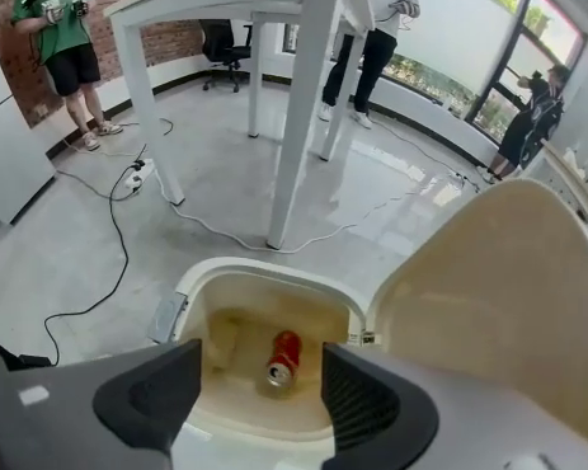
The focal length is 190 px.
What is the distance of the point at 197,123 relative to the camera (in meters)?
1.198

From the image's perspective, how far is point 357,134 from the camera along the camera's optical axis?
4.843 ft

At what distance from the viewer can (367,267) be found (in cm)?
75.4

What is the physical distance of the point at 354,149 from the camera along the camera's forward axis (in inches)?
51.26

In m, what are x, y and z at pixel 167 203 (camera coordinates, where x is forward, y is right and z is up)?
(0.754, -0.576, 0.153)

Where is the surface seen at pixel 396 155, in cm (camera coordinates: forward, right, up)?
(140.5, 81.8, 62.3)

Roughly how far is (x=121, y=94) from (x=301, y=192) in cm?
213.4

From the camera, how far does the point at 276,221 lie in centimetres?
59.8

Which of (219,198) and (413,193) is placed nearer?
(219,198)

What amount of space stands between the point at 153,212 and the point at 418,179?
1.644m

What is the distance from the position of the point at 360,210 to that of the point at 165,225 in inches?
35.31

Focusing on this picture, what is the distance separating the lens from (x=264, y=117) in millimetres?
1370

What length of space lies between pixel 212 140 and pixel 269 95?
104.7 cm

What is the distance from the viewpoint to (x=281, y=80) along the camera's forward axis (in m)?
2.000

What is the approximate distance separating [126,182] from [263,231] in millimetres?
821

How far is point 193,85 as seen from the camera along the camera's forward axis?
177.7 cm

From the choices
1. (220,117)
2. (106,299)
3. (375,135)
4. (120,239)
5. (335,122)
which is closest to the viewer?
(106,299)

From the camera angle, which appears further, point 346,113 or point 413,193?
point 346,113

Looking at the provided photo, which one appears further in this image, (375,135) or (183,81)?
(183,81)

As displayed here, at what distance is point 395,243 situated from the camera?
86.1cm

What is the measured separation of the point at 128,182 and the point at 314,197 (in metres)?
0.986

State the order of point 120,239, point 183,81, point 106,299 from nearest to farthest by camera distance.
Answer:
point 106,299
point 120,239
point 183,81

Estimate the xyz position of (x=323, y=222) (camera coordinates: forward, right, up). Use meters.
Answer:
(0.841, 0.128, 0.053)
